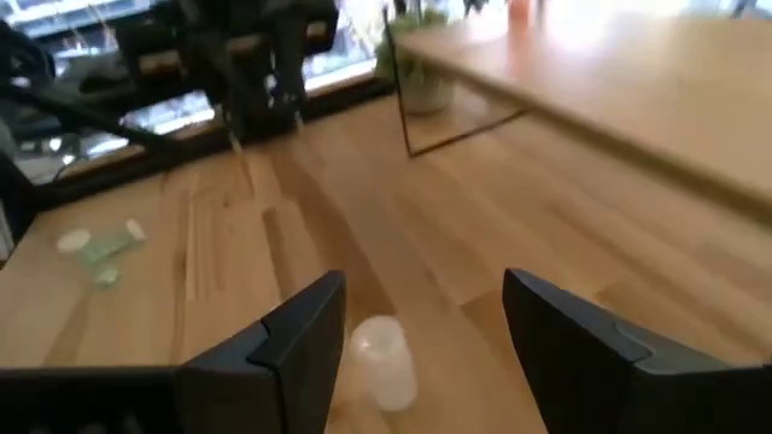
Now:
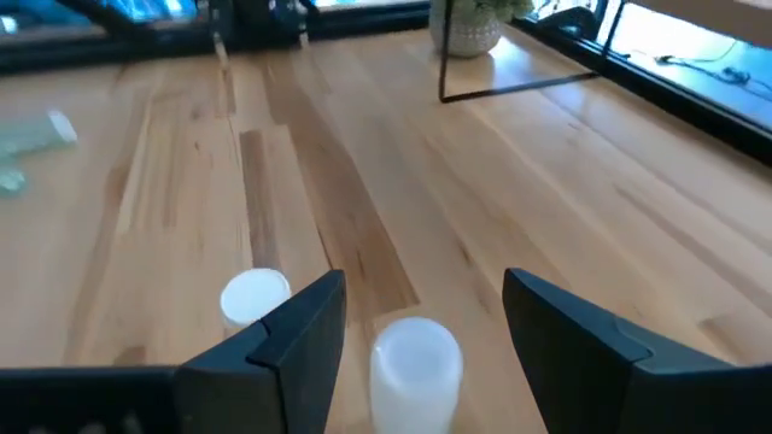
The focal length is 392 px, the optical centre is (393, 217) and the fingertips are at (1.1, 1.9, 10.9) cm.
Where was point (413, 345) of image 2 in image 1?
[377, 333]
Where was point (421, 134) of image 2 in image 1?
[398, 190]
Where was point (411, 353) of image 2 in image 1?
[375, 338]
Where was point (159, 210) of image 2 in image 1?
[213, 280]
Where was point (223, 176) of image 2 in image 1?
[254, 247]
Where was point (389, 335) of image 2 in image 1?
[362, 330]
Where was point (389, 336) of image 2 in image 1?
[363, 331]
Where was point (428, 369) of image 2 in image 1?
[384, 345]
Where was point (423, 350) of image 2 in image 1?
[381, 335]
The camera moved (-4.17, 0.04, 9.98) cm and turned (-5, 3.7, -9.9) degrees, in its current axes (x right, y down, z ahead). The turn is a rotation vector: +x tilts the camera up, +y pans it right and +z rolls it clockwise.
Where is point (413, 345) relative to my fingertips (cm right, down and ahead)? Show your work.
Match in image 1: (377, 333)
Lens distortion: small
Without the rotation = (377, 333) rotated by (5, -3.7, 9.9) degrees = (336, 291)
Parallax in x = 336 - 413 = -77 px
Pixels from centre = 336 - 393 = -57 px
Depth = (focal length × move right - pixels from centre × move ahead) / parallax = (392 × (-4.17) - (-57) × 9.98) / (-77) = (-1634.64 - (-568.86)) / (-77) = -1065.78 / (-77) = 13.8 cm
Right of the camera = (x - centre x) × depth / focal length = (413 - 393) × 13.8 / 392 = 0.7 cm
Down from the camera = (y - centre y) × depth / focal length = (345 - 217) × 13.8 / 392 = 4.5 cm
Offset = (right, down, depth) - fingertips = (0.7, 4.5, 13.8) - (1.1, 1.9, 10.9) = (-0.4, 2.6, 2.9) cm
Between the fingers? no
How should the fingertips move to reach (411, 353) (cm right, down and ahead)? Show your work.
Match in image 1: (375, 338)
Lens distortion: small
Without the rotation = (375, 338) rotated by (5, -3.7, 9.9) degrees = (333, 295)
Parallax in x = 333 - 411 = -78 px
Pixels from centre = 333 - 393 = -60 px
Depth = (focal length × move right - pixels from centre × move ahead) / parallax = (392 × (-4.17) - (-60) × 9.98) / (-78) = (-1634.64 - (-598.8)) / (-78) = -1035.84 / (-78) = 13.3 cm
Right of the camera = (x - centre x) × depth / focal length = (411 - 393) × 13.3 / 392 = 0.6 cm
Down from the camera = (y - centre y) × depth / focal length = (353 - 217) × 13.3 / 392 = 4.6 cm
Offset = (right, down, depth) - fingertips = (0.6, 4.6, 13.3) - (1.1, 1.9, 10.9) = (-0.5, 2.7, 2.4) cm
Between the fingers? no
